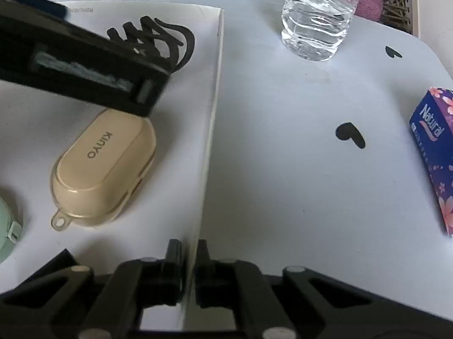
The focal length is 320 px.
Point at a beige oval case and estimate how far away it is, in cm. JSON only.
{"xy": [97, 175], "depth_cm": 15.4}
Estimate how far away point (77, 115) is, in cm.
22.6
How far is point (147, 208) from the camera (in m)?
0.186
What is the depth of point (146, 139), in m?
0.174
